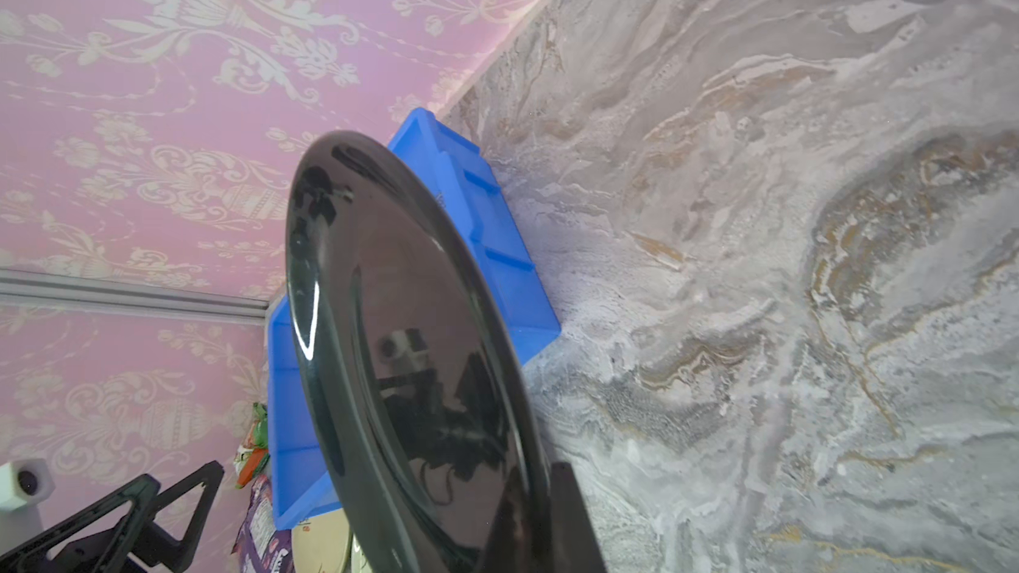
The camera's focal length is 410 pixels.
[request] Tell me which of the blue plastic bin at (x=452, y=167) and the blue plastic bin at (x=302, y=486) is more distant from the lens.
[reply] The blue plastic bin at (x=302, y=486)
